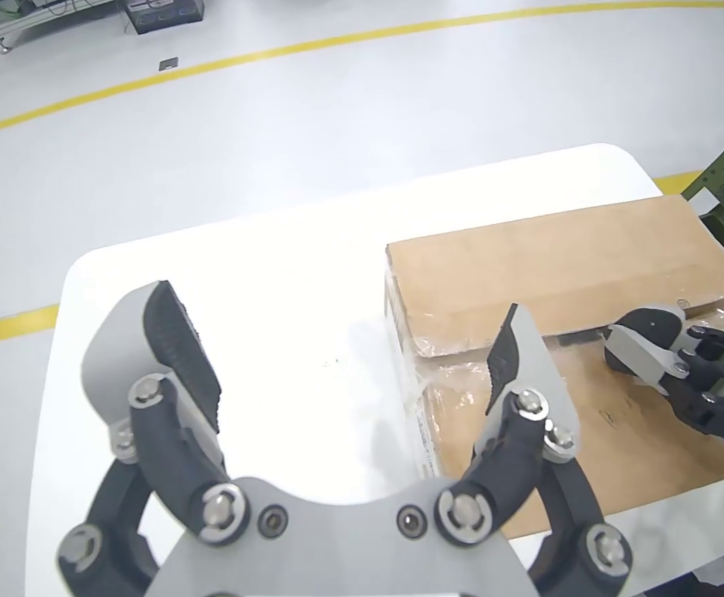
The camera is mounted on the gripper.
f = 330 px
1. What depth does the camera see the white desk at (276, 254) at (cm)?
50.3 cm
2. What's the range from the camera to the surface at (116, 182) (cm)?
137.7 cm
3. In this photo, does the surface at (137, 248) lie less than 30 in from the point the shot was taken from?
Yes
